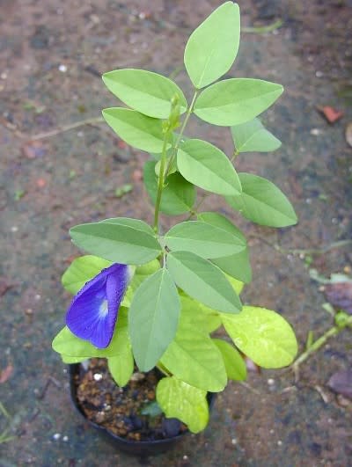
Prompt: Estimate how far from the lens the green stem at x=160, y=182 is.
Response: Approx. 17.7 inches

Prompt: In this picture, how far from the camera is the flower at x=99, y=305?
Response: Approx. 17.9 inches

Prompt: Quick check: the green leaf at x=153, y=318 wider than 0.5 inches? Return a boolean.
Response: True

Prompt: Estimate the actual length of the green leaf at x=153, y=318.
Response: Approx. 2.0 inches

Prompt: Any idea how wide the green stem at x=160, y=182 is?
Response: Approx. 0.1 inches

